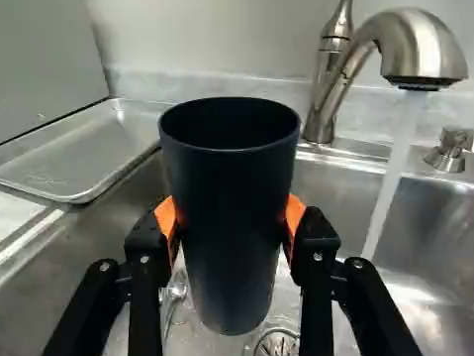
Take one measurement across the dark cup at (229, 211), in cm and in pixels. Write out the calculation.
True size ≈ 17.7 cm
Endpoints: (229, 97), (229, 334)
Size in the image = 334 - 97 = 237 px
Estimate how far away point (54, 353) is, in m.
0.083
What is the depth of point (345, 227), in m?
0.402
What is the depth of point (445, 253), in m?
0.351
